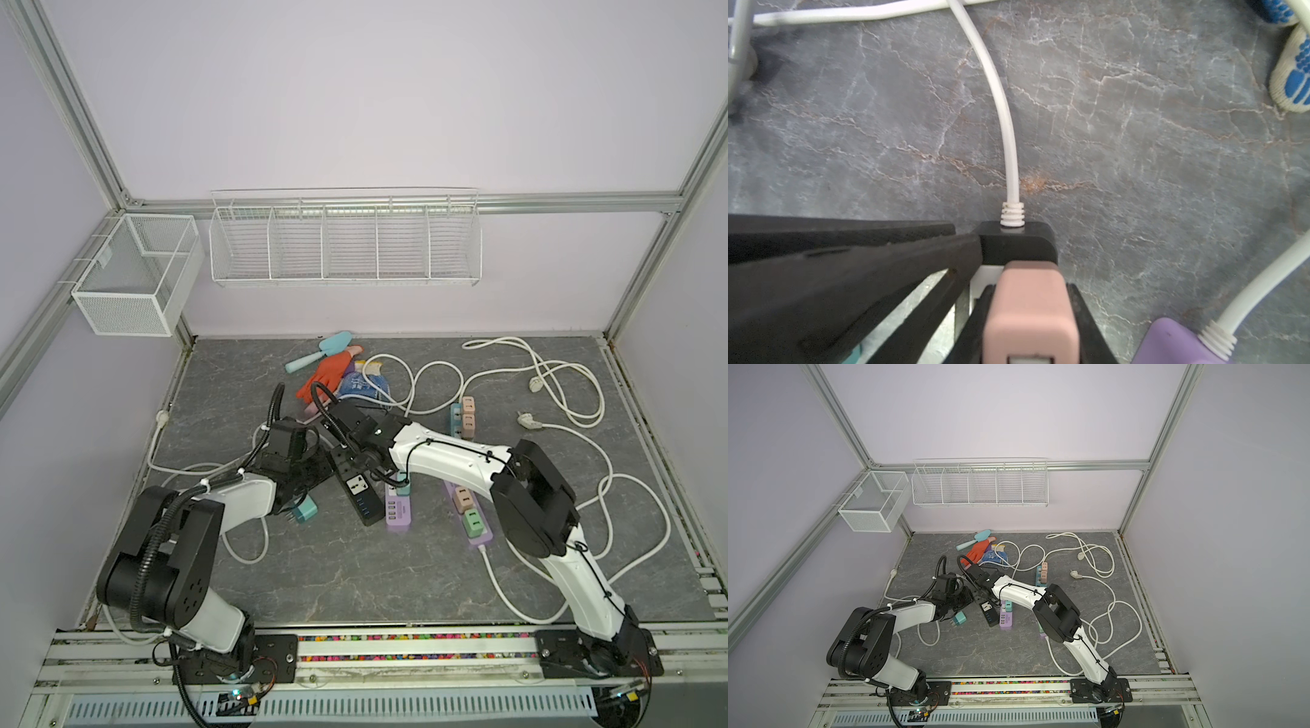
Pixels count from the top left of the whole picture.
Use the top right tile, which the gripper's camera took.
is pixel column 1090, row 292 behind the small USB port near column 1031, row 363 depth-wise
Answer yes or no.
Yes
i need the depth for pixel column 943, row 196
Approximately 14.3 cm
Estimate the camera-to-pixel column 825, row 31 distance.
Approximately 15.2 cm
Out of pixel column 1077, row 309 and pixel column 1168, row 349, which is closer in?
Pixel column 1077, row 309
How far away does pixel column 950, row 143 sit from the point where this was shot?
Approximately 14.3 cm
